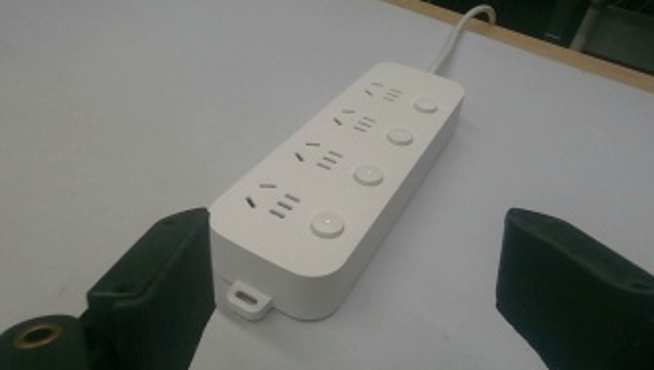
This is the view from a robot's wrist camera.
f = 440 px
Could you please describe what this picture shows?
A white power strip with four round buttons and a cord lies on a pale table, with the two dark jaws of a gripper in the foreground.
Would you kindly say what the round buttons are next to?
Each round button is next to a group of socket slots.
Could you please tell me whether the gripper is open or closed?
It is open.
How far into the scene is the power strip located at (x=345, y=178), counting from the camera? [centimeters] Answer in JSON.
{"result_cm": 21.8}
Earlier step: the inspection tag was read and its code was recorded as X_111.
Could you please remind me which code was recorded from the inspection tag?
X_111
